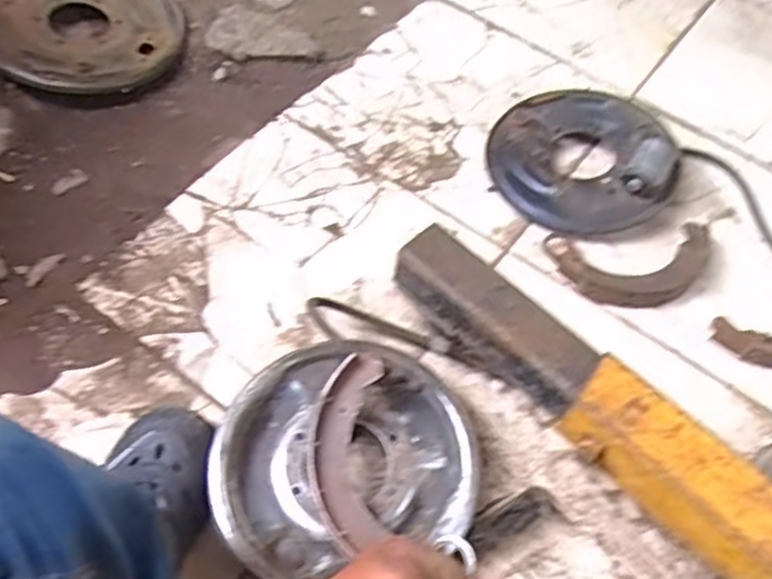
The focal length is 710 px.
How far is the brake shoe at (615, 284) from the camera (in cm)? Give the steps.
Opposite edges: (547, 255), (710, 241)
Actual size across the line of sight ≈ 21.7 cm
Apparent size = √((710 - 547)² + (255 - 241)²) = 164 px
Depth = focal length · actual size / apparent size = 710 · 21.7 / 164 = 93.9 cm
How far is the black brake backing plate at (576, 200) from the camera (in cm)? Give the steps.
Opposite edges: (485, 161), (680, 161)
Actual size across the line of sight ≈ 28.4 cm
Apparent size = 680 - 485 = 195 px
Depth = focal length · actual size / apparent size = 710 · 28.4 / 195 = 103.4 cm
